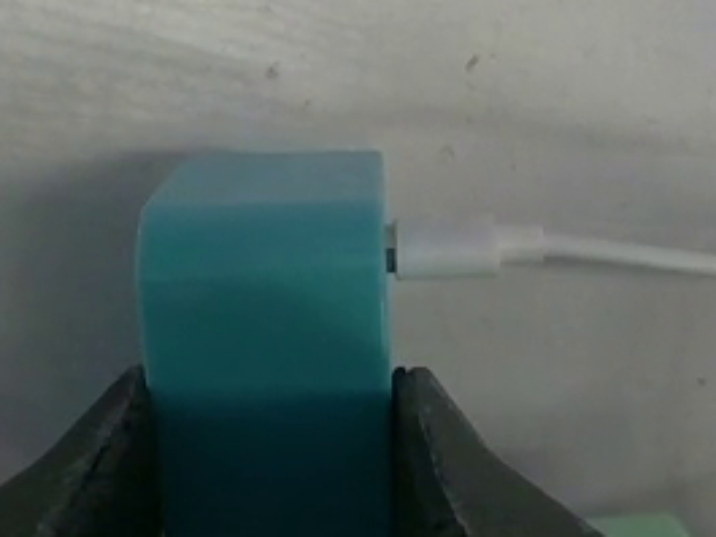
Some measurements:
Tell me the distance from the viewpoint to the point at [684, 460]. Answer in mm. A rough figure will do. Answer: 263
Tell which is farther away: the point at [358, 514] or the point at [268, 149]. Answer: point at [268, 149]
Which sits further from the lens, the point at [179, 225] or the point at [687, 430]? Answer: point at [687, 430]
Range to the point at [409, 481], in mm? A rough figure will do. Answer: 121
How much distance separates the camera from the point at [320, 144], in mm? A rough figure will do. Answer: 192
